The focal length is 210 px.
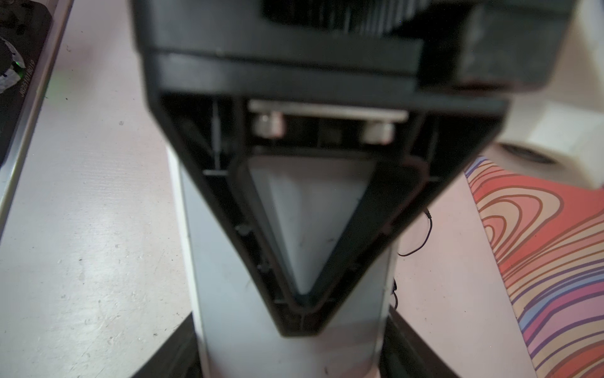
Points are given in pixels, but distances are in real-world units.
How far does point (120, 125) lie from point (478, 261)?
0.609m

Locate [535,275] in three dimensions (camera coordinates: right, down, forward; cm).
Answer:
(45.7, 15.1, 39.2)

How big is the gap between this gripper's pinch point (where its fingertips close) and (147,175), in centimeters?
23.5

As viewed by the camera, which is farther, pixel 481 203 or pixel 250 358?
pixel 481 203

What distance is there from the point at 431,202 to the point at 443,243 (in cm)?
42.0

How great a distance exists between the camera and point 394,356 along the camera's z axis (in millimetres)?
74

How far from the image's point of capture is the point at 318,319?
0.231ft

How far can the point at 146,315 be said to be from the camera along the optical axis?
0.683ft

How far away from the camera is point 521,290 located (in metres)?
0.407

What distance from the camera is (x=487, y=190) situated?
1.509 ft

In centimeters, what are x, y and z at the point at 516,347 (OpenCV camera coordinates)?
(39.1, 25.5, 36.4)

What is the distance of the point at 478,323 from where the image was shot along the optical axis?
0.350m

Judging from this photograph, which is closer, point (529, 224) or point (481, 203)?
point (529, 224)

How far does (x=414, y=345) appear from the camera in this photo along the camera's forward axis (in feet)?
0.213

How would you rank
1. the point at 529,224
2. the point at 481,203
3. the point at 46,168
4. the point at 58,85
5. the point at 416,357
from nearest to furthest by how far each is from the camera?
the point at 416,357
the point at 46,168
the point at 58,85
the point at 529,224
the point at 481,203

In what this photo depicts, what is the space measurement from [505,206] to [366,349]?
1.795ft

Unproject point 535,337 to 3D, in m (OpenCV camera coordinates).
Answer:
(0.452, 0.255, 0.388)

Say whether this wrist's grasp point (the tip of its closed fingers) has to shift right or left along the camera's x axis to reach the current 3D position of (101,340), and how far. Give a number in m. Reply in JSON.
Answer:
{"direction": "left", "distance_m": 0.170}

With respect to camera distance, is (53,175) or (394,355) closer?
(394,355)

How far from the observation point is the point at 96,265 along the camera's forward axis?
207 millimetres

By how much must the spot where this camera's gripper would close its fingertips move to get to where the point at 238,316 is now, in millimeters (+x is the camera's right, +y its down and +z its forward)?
(-16, -11, -24)

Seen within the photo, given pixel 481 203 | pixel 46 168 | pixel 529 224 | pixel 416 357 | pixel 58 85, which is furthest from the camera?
pixel 481 203

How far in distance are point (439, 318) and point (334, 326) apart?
1.185 ft

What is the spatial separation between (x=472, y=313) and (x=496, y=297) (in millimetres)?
79

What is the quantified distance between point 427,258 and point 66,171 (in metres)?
0.502

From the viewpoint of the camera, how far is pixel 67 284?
19.6 centimetres

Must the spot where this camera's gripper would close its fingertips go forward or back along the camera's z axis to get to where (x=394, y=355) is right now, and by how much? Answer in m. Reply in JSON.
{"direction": "back", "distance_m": 0.022}
